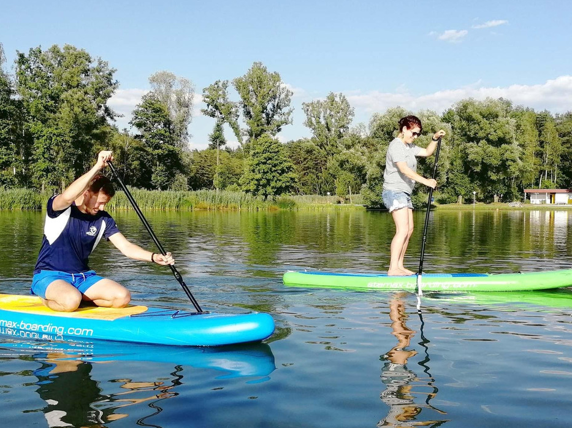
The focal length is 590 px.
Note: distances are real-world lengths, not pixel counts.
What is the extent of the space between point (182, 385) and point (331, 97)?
73003mm

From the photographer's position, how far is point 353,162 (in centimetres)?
5894

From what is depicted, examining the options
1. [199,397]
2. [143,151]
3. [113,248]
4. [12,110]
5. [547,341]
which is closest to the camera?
[199,397]

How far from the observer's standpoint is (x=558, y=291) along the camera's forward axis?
900 centimetres

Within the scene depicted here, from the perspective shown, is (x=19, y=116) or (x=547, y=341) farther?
(x=19, y=116)

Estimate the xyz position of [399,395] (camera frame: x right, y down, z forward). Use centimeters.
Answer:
(80, 129, 425)

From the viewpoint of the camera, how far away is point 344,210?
54.6 meters

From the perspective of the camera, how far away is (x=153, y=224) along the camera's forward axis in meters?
25.5

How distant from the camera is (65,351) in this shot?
5.51 metres

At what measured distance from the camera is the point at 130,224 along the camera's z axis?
2549cm

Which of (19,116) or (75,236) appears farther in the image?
(19,116)

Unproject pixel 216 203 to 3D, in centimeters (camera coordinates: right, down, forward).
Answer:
(-522, -76, 4420)

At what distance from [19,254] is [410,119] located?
9.12m

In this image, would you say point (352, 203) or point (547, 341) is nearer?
point (547, 341)

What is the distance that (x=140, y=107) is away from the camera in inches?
2333

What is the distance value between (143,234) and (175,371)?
15.7 meters

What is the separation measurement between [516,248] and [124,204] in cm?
2771

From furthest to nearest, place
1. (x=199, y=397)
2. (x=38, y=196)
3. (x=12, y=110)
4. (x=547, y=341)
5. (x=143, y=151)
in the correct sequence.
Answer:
(x=143, y=151), (x=12, y=110), (x=38, y=196), (x=547, y=341), (x=199, y=397)

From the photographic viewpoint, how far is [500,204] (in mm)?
69252

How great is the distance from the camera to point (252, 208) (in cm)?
4694

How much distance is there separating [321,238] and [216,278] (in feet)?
34.3

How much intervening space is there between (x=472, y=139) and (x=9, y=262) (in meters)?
58.2

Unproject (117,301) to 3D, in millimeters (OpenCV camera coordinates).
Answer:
(-1827, 947, 6401)
